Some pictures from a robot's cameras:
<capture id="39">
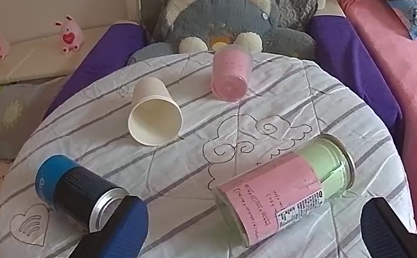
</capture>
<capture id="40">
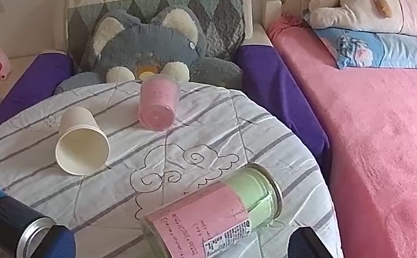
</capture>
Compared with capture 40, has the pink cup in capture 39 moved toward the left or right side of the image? right
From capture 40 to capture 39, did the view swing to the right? no
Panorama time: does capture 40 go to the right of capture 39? yes
